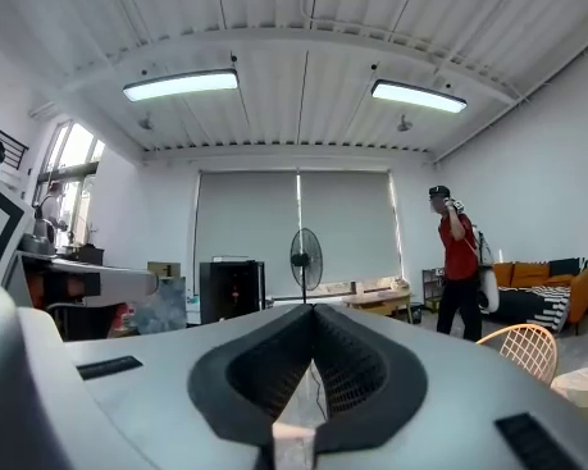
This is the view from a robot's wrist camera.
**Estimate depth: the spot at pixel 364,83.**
I'd say 171.9 cm.

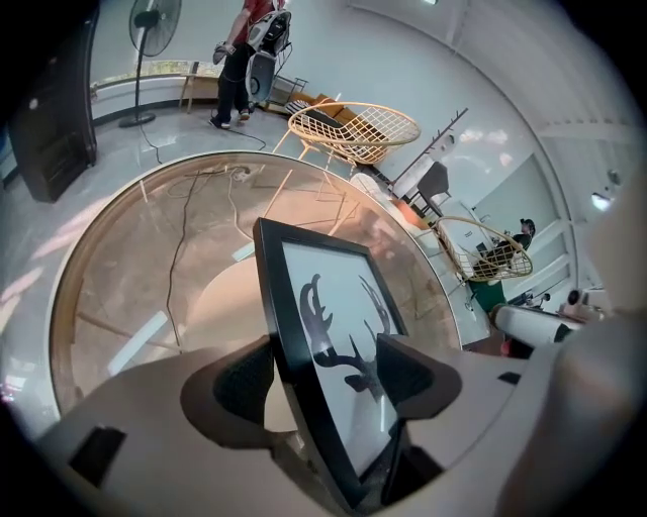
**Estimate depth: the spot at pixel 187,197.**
I'd say 55.1 cm.

